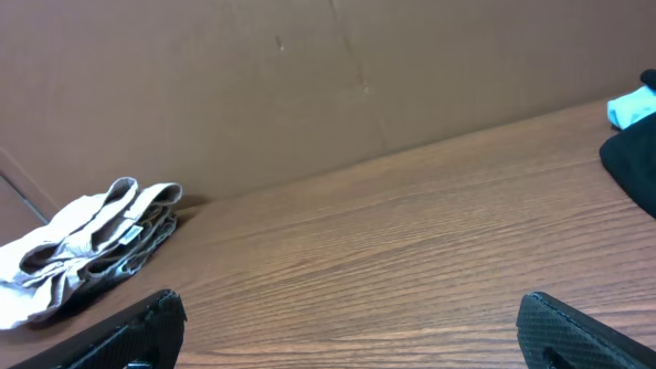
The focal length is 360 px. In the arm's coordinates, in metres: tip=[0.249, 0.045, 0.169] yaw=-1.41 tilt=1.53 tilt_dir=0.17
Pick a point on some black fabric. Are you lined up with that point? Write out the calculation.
Black fabric: pixel (654, 156)
Spot straight below the gripper: below the picture
Offset right in the picture ≈ 0.261 m
Offset up in the picture ≈ 0.259 m
Picture right, in the arm's axes = (cos(yaw), sin(yaw)) = (cos(-1.41), sin(-1.41)) = (0.160, -0.987)
Picture up, in the arm's axes = (-sin(yaw), cos(yaw)) = (0.987, 0.160)
Move = offset right · picture right + offset up · picture up = 0.261 · (0.160, -0.987) + 0.259 · (0.987, 0.160) = (0.297, -0.216) m
Goal = tip + move = (0.249, 0.045) + (0.297, -0.216) = (0.546, -0.171) m
Distance to move = √(0.297² + (-0.216)²) = 0.367 m
Lined up (within 0.02 m)? 0.367 ≥ 0.02, so no
